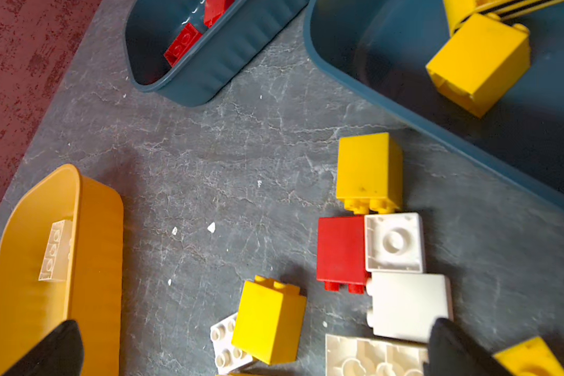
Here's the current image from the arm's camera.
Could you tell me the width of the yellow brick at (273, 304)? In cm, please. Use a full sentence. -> In reality, the yellow brick at (273, 304) is 4.2 centimetres wide.
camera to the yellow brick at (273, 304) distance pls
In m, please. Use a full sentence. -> Measured from the camera, the yellow brick at (273, 304) is 0.221 metres away.
